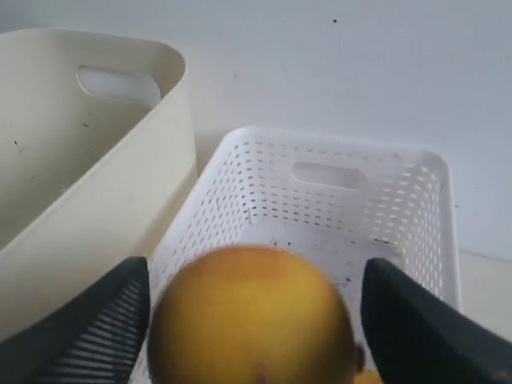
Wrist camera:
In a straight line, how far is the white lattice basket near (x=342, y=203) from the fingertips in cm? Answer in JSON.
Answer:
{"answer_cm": 18.3}
